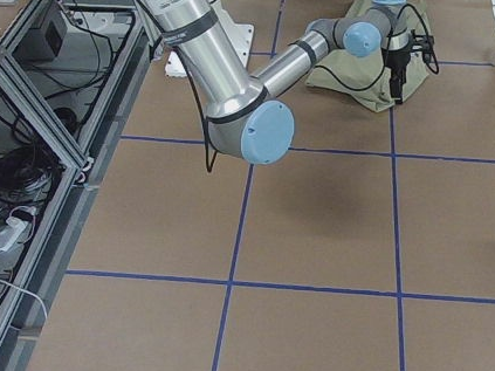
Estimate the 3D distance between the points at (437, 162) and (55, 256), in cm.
174.2
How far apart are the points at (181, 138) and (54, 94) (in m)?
1.540
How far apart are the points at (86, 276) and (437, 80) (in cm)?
115.7
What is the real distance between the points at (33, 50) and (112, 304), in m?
2.065
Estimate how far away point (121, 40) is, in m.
2.597
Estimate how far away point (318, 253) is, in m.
1.067
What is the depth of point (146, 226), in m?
1.111
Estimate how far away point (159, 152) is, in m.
1.245
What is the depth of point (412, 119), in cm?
131.8
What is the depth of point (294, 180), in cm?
119.0
